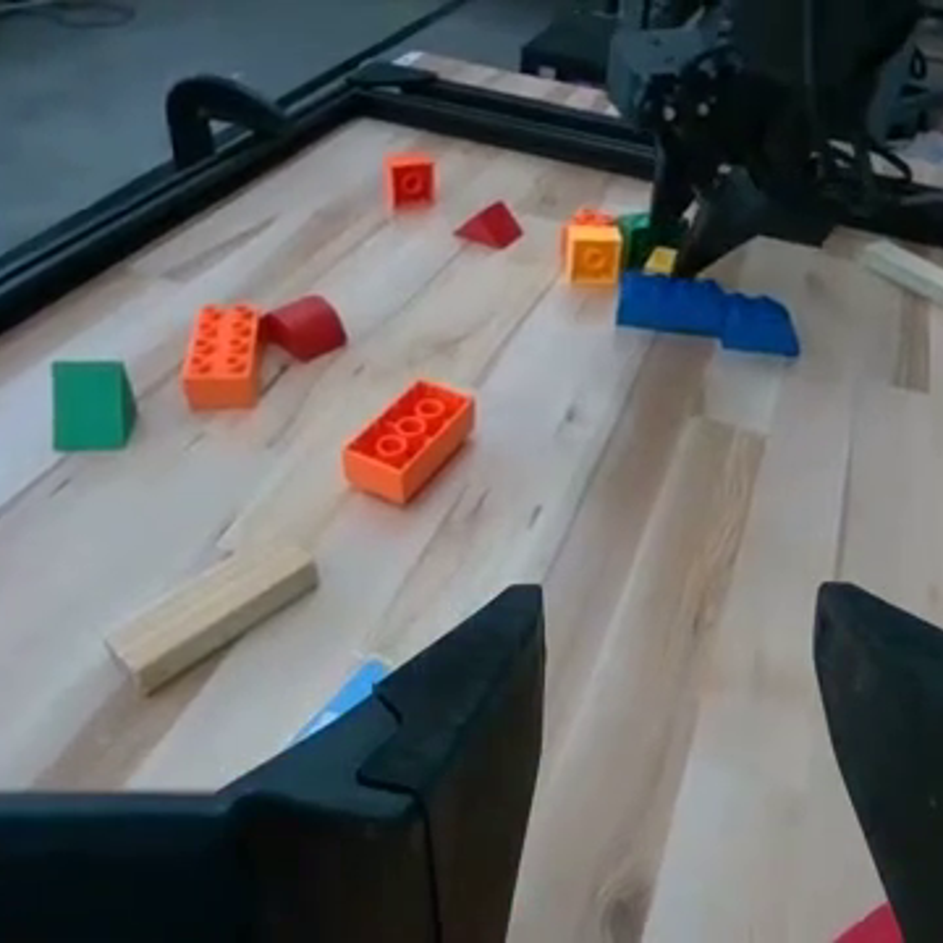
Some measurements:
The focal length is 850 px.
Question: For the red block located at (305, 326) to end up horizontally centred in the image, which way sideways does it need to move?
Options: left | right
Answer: right

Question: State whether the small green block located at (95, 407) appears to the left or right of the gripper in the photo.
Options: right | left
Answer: left

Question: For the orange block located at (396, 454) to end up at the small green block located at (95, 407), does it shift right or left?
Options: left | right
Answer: left

